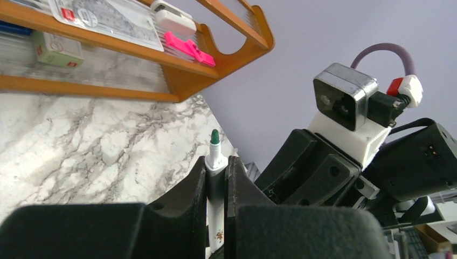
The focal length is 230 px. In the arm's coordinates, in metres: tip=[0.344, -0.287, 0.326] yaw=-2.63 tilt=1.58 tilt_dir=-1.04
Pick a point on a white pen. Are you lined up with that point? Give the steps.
White pen: pixel (215, 157)
Where the gripper would land, going straight down: (19, 244)
Offset right in the image ≈ -0.021 m (measured in the arm's xy plane; from this camera angle, the point appears right of the landing spot)
Offset up in the image ≈ -0.015 m (measured in the arm's xy plane; from this camera angle, the point appears above the landing spot)
Image right, in the arm's axes = (cos(yaw), sin(yaw)) = (cos(-2.63), sin(-2.63)) = (-0.872, -0.490)
Image up, in the arm's axes = (-sin(yaw), cos(yaw)) = (0.490, -0.872)
Move = offset right × image right + offset up × image up = -0.021 × (-0.872, -0.490) + (-0.015) × (0.490, -0.872) = (0.011, 0.023) m
Target = tip + move = (0.344, -0.287) + (0.011, 0.023) = (0.355, -0.264) m
Distance to move = √(0.011² + 0.023²) = 0.025 m
Lined up (within 0.02 m)? 0.025 ≥ 0.02, so no
